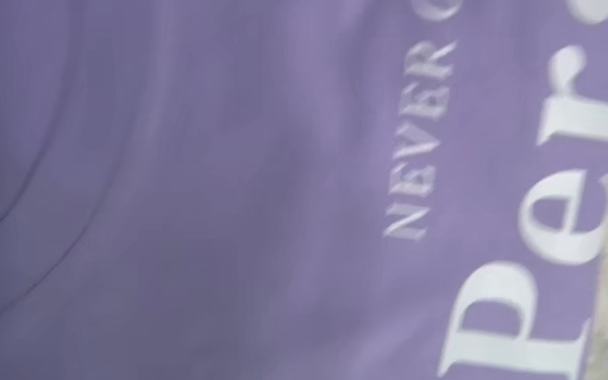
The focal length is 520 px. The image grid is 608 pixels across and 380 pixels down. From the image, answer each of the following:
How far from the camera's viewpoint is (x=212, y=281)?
16.4cm

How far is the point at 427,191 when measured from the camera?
15.7cm

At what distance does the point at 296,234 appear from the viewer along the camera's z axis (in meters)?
0.159

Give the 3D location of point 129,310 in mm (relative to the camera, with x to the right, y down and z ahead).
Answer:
(-52, 35, 169)

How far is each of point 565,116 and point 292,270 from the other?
0.316ft

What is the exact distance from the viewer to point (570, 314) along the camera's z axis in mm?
170

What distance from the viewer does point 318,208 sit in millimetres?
157

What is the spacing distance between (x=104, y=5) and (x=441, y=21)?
8.9 cm

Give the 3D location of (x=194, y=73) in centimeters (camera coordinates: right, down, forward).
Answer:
(-2.8, -2.9, 15.1)

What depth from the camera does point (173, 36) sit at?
15.0 cm

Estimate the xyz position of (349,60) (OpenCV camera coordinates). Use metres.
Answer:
(0.014, -0.033, 0.148)

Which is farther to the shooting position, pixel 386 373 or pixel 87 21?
pixel 386 373

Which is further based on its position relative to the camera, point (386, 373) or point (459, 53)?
point (386, 373)

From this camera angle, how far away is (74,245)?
0.165 meters

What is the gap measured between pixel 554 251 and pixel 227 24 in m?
0.120

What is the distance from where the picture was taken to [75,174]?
0.524ft

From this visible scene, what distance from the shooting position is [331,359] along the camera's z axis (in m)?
0.170

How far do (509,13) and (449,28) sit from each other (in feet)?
0.062

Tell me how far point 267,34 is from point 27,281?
100 millimetres

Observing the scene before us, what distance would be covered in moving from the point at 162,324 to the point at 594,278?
0.144 meters
